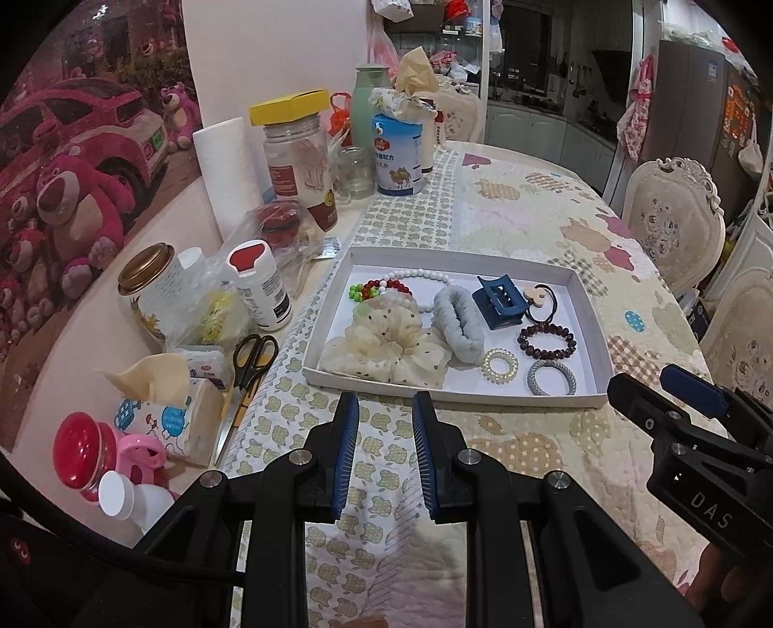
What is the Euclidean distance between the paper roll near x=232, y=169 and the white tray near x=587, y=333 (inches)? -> Approximately 21.3 inches.
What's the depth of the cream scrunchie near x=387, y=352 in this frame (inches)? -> Approximately 11.6 inches.
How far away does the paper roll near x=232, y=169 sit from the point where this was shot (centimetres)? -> Approximately 34.8 centimetres.
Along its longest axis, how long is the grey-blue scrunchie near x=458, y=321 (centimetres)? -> Approximately 9.1 centimetres.
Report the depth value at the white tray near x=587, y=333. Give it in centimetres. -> Approximately 32.2 centimetres.
